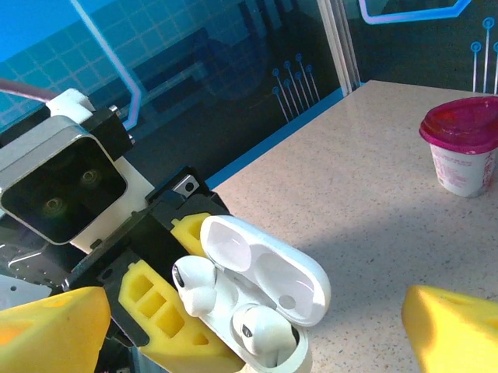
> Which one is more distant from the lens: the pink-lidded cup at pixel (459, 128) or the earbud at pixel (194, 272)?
the pink-lidded cup
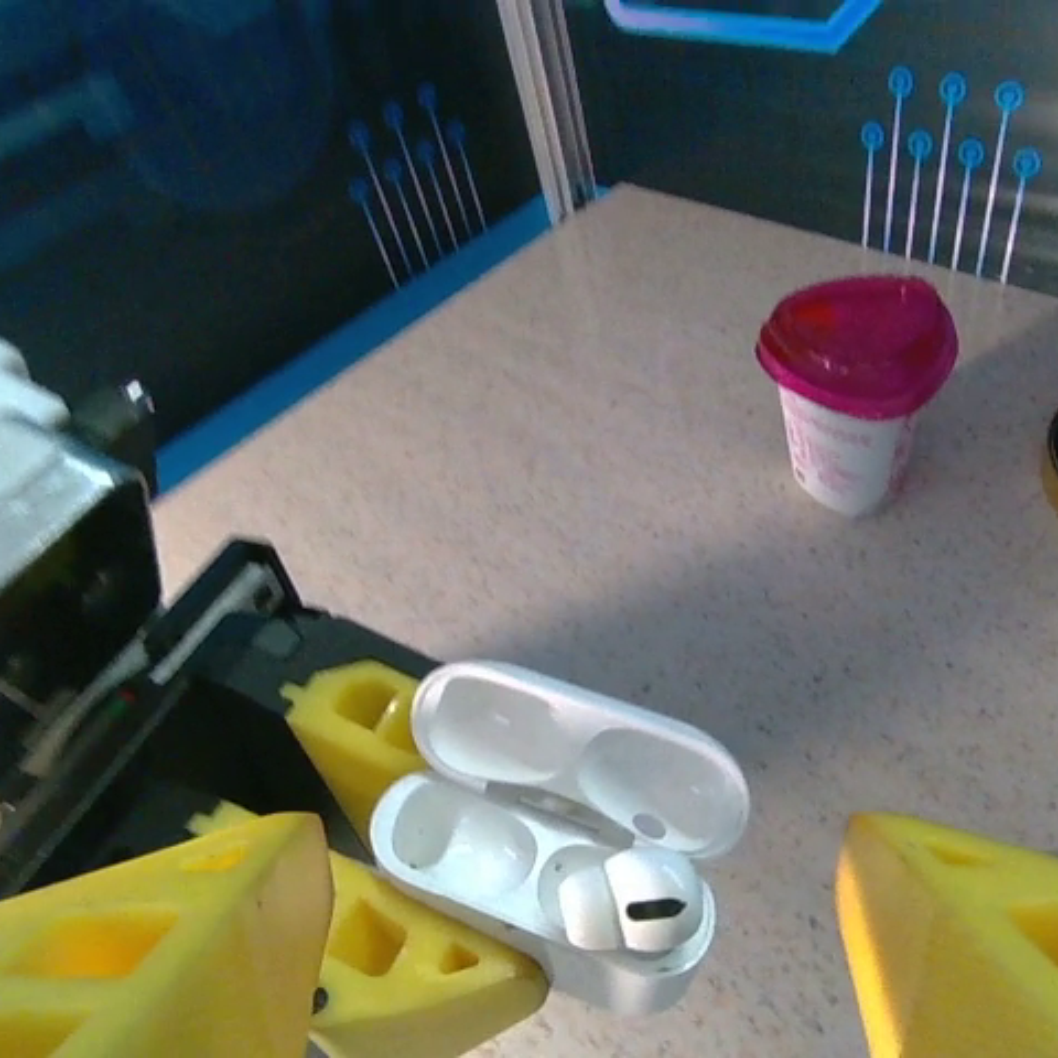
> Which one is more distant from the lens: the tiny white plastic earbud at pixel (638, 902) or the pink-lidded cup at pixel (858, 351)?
the pink-lidded cup
